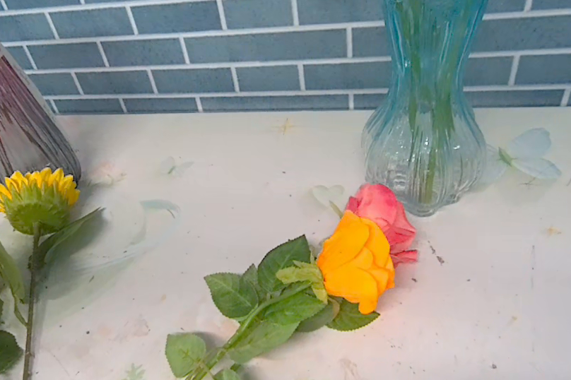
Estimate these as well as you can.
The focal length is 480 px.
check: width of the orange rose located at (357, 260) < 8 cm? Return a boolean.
True

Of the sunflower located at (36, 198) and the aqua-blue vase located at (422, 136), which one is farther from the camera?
I'd go with the sunflower.

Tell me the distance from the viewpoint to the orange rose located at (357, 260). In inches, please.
Somewhere near 14.3 in.

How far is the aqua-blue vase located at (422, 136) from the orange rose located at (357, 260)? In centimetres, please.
Somewhere around 12.6 cm.

